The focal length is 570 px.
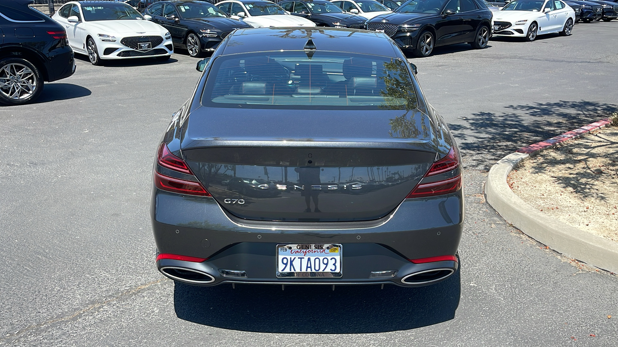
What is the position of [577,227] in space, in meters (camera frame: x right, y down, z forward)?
(2.21, 0.45, 4.69)

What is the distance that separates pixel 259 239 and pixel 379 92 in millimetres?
1480

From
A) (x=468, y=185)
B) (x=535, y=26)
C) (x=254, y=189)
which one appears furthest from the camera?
(x=535, y=26)

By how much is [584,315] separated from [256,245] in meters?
2.17

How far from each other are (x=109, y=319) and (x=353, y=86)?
7.34ft

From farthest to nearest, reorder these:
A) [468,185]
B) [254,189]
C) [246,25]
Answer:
[246,25], [468,185], [254,189]

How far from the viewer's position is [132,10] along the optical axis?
16.0 m

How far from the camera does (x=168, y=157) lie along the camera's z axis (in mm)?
3264

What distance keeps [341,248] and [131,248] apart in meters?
2.11

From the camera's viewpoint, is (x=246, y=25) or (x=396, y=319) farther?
(x=246, y=25)

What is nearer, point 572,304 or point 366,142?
point 366,142

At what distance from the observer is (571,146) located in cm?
717

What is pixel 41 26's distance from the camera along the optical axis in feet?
32.8

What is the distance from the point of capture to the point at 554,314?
12.0ft

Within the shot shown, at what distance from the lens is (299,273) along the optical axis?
127 inches

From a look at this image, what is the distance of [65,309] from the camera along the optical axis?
12.0 feet

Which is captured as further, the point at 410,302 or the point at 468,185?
the point at 468,185

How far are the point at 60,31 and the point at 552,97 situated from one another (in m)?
9.11

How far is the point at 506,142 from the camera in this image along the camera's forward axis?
761cm

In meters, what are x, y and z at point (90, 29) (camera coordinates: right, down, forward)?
(-5.55, -3.68, 14.48)

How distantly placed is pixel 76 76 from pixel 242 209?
36.8 ft

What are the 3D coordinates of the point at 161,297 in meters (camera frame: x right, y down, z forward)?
(-0.99, 0.84, 3.84)

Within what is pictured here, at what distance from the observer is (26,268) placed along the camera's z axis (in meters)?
4.18
